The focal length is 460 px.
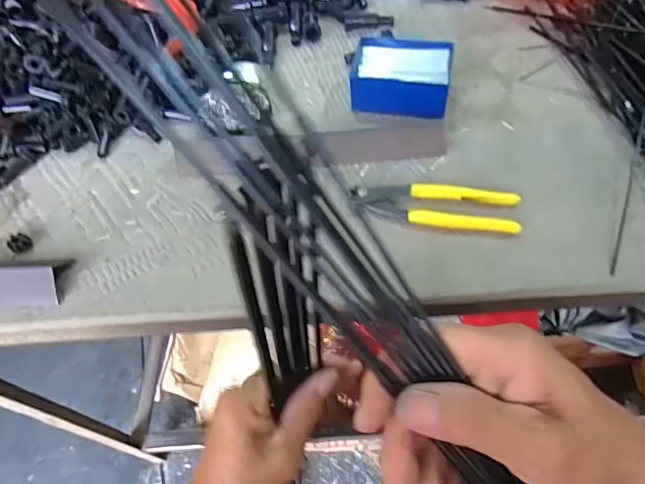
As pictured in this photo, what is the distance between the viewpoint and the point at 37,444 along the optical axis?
3.993ft

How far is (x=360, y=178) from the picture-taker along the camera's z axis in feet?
1.591

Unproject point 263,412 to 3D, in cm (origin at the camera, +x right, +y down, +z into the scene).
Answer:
(-3.2, 9.7, 25.6)

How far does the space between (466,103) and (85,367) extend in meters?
1.199

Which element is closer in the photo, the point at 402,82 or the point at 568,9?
the point at 402,82

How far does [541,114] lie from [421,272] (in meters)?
0.264

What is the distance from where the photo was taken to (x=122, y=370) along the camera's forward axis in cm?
130.0

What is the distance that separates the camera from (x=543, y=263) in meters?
0.411

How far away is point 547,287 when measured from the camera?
398mm

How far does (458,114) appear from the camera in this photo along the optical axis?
0.537m

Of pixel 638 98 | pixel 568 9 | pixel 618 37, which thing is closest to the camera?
pixel 638 98

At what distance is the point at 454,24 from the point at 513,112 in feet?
0.622

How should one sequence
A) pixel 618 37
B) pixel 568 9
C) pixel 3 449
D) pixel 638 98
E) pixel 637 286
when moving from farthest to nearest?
pixel 3 449 > pixel 568 9 > pixel 618 37 > pixel 638 98 > pixel 637 286

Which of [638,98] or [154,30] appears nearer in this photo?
[638,98]

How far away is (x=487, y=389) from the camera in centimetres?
16.5

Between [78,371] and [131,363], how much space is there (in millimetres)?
129

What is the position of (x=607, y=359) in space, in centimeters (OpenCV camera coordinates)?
(70.8, 29.1, 105.4)

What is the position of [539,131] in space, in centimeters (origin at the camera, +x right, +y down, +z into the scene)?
(25.0, -12.4, 51.6)

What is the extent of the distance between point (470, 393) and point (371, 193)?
31.5 centimetres

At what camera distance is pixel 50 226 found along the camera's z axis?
0.498 m

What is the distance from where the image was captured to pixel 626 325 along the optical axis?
0.896 m

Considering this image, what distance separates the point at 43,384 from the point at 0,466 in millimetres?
235

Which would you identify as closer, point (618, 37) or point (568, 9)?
point (618, 37)
